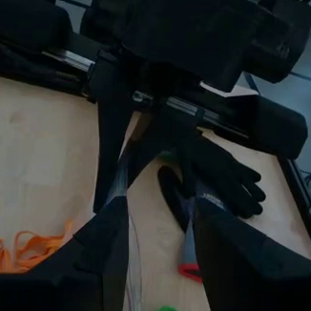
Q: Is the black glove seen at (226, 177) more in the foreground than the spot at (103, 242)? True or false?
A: false
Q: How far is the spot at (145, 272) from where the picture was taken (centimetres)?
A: around 35.5cm
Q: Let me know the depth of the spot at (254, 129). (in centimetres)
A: around 17.9cm
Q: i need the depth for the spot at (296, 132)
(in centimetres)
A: around 18.3cm
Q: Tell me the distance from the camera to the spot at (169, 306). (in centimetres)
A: around 33.5cm
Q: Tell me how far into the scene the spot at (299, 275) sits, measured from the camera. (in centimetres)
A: around 5.8cm
